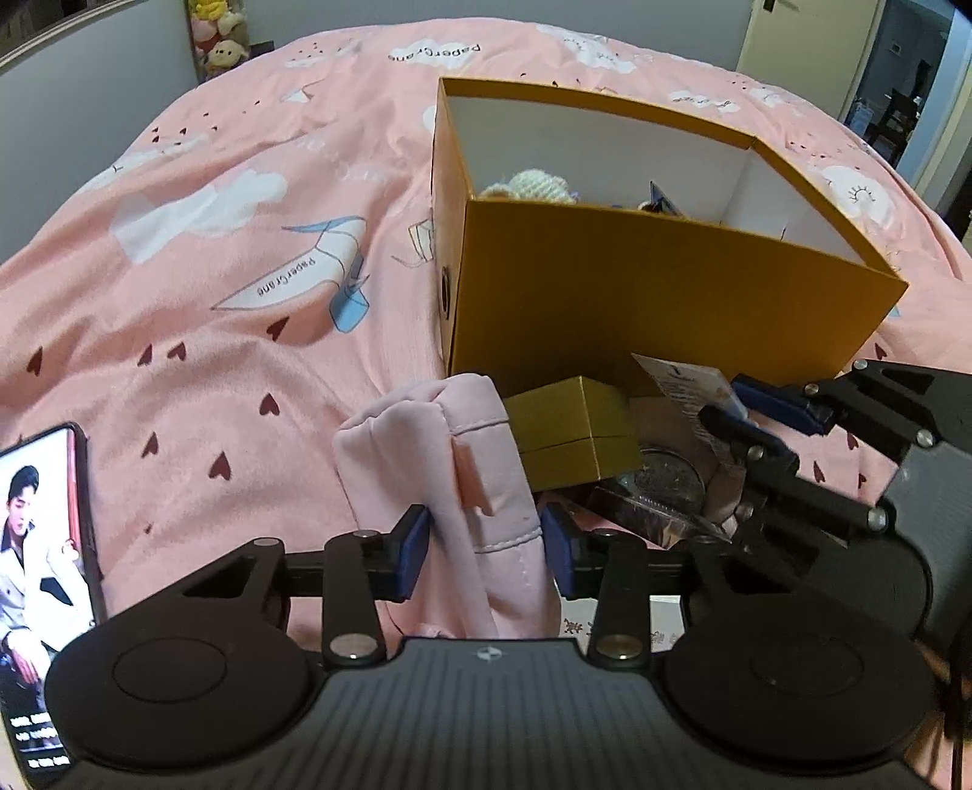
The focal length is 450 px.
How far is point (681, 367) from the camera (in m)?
0.19
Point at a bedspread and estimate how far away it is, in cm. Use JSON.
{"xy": [213, 201], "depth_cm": 26.0}
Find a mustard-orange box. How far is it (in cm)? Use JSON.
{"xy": [638, 292], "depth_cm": 18.8}
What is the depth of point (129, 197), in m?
0.24
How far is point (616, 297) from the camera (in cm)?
18.9
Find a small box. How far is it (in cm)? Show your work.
Location: (571, 432)
Endpoints: (562, 381), (590, 481)
Size in pixels = sqrt((590 - 562)^2 + (481 - 381)^2) = 104 px
Real size ≈ 4.3 cm
Distance = focal length * real size / size in pixels = 450 * 4.3 / 104 = 18.6 cm
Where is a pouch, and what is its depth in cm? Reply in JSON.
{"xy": [462, 487], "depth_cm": 13.6}
